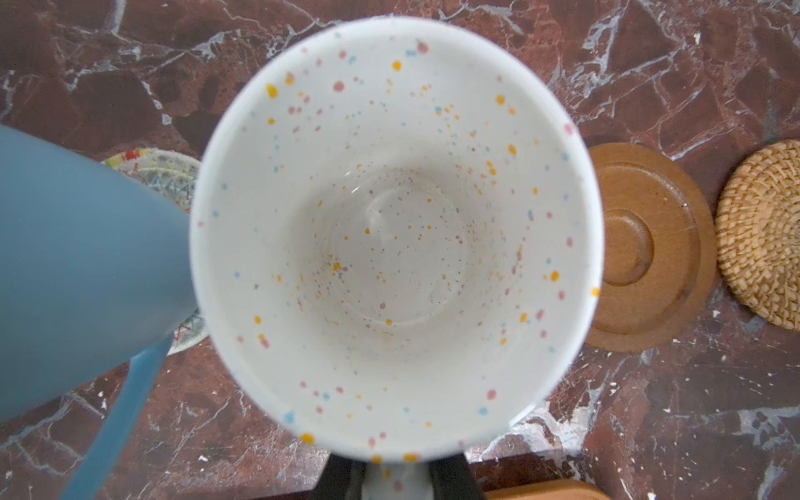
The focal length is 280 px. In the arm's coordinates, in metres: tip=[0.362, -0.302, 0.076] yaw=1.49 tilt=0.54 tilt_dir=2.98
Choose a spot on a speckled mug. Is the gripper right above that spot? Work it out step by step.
Speckled mug: at (398, 214)
Spot straight below the gripper: (390, 354)
Gap right in the picture ≈ 0.002 m
Gap up in the picture ≈ 0.070 m
Picture right, in the arm's axes = (cos(yaw), sin(yaw)) = (cos(1.49), sin(1.49)) = (0.081, 0.997)
Picture up, in the arm's axes = (-sin(yaw), cos(yaw)) = (-0.997, 0.081)
Move = gap right * picture right + gap up * picture up = 0.002 * (0.081, 0.997) + 0.070 * (-0.997, 0.081) = (-0.070, 0.008) m
Target = tip + move = (0.362, -0.302) + (-0.070, 0.008) = (0.292, -0.294) m
Length of the move = sqrt((-0.070)^2 + 0.008^2) = 0.070 m
Lined up (within 0.02 m)? 0.070 >= 0.02, so no
